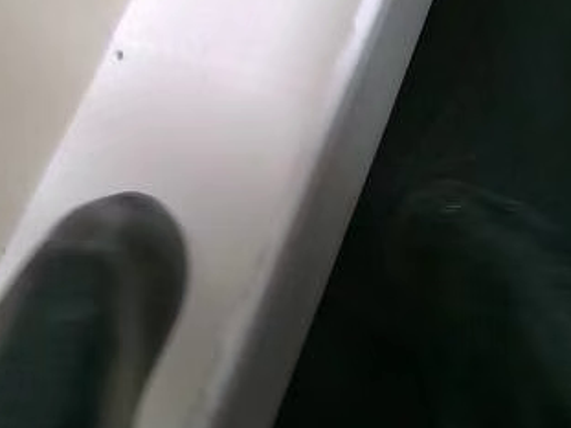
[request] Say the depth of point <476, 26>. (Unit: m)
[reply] Somewhere near 0.132 meters.
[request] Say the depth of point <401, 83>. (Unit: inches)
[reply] About 5.0 inches.
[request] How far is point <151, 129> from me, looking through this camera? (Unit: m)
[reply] Approximately 0.152 meters.
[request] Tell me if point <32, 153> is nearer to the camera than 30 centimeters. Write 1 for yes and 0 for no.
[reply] 1
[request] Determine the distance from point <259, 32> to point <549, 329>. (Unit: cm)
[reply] About 10.2 centimeters.
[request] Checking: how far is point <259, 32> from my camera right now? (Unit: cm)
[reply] It's roughly 15.6 centimeters from the lens.
